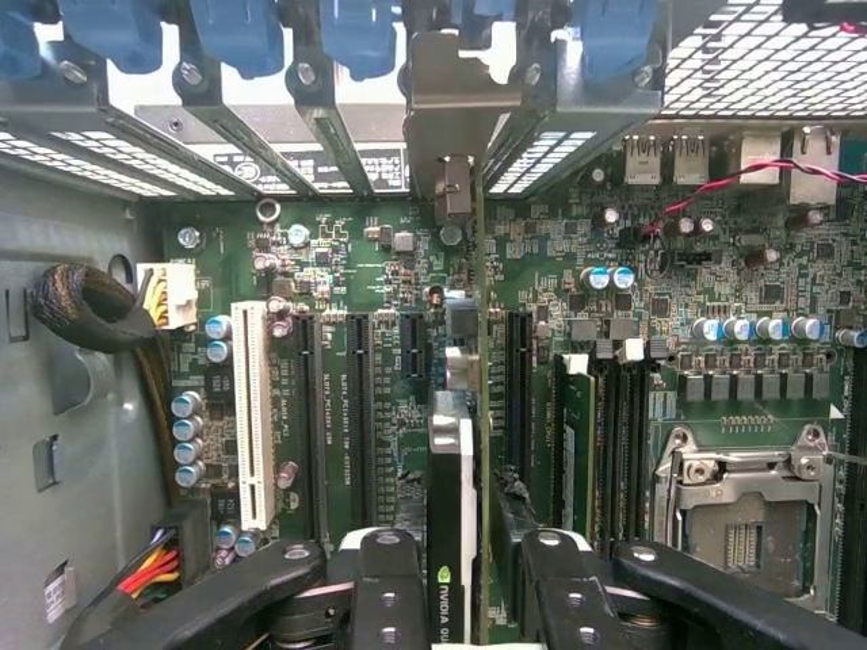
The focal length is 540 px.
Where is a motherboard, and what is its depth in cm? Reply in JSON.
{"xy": [667, 389], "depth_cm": 21.4}
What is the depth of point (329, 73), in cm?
9.4
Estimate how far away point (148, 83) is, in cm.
9.5
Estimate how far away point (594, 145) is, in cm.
12.4
